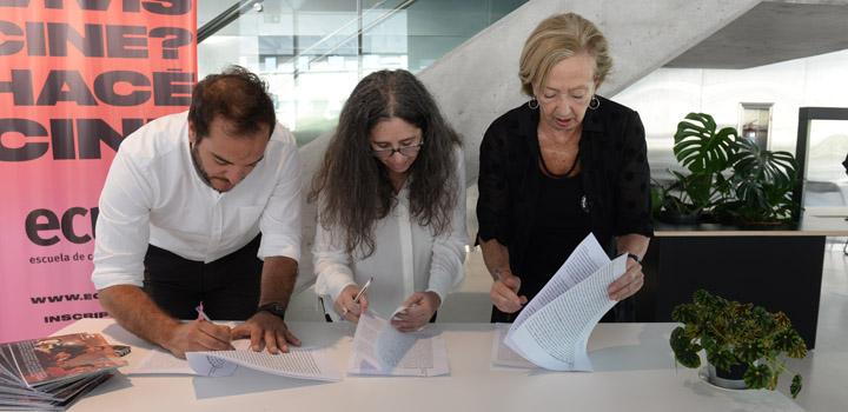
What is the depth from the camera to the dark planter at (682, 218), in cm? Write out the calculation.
Edges: (659, 217), (699, 217)
Real span across the line of sight ≈ 24.3 cm
Apparent span = 699 − 659 = 40 px
Focal length ≈ 610 px
Distance = focal length × real span / apparent span = 610 × 24.3 / 40 = 370.6 cm
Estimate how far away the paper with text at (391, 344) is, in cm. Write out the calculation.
Edges: (350, 351), (447, 353)
Real span across the line of sight ≈ 22.7 cm
Apparent span = √((447 − 350)² + (353 − 351)²) = 97 px
Distance = focal length × real span / apparent span = 610 × 22.7 / 97 = 142.8 cm
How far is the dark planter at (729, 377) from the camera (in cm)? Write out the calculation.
Edges: (707, 377), (743, 379)
Real span across the line of sight ≈ 7.6 cm
Apparent span = √((743 − 707)² + (379 − 377)²) = 36 px
Distance = focal length × real span / apparent span = 610 × 7.6 / 36 = 128.8 cm
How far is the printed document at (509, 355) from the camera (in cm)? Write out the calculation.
Edges: (508, 325), (508, 367)
Real span across the line of sight ≈ 10.1 cm
Apparent span = 367 − 325 = 42 px
Distance = focal length × real span / apparent span = 610 × 10.1 / 42 = 146.7 cm
